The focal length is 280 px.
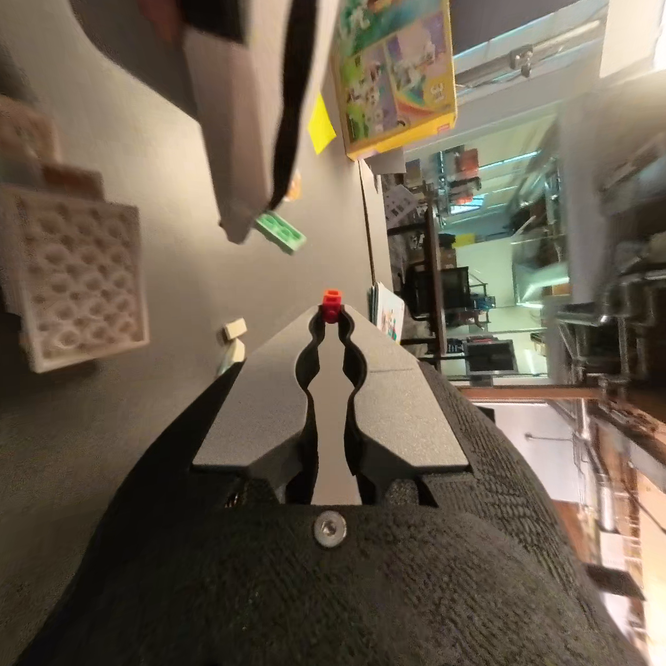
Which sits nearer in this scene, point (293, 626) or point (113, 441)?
point (293, 626)

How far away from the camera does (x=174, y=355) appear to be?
0.129 metres

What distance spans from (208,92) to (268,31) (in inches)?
0.79

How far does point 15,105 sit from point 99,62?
0.166 feet

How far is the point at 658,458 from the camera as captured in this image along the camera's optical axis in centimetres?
299.8

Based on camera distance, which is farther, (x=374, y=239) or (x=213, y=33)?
(x=374, y=239)

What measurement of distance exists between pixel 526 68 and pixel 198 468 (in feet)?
2.887

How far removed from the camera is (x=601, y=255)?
3.958 metres

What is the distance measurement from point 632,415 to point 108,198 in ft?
18.302

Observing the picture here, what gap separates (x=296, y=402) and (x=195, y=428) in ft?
0.088

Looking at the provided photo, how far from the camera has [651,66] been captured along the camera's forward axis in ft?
1.710

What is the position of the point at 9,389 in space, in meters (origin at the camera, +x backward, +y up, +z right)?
(-0.081, -0.016, -0.093)

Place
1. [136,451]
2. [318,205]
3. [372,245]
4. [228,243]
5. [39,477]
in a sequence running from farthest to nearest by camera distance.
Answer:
[372,245], [318,205], [228,243], [136,451], [39,477]

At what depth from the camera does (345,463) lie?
0.300 meters

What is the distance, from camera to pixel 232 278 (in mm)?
169

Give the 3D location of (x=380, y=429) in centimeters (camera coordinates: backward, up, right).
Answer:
(-7.3, -2.5, 1.2)

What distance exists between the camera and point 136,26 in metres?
0.074

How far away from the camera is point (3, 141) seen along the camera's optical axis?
0.273ft

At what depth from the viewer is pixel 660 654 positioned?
3987 millimetres

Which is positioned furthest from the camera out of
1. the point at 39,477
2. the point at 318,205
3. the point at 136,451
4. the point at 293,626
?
the point at 318,205

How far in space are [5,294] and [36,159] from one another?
0.036 meters

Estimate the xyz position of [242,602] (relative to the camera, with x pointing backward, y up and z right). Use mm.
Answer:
(-42, -40, -13)

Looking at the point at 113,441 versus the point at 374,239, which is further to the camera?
the point at 374,239
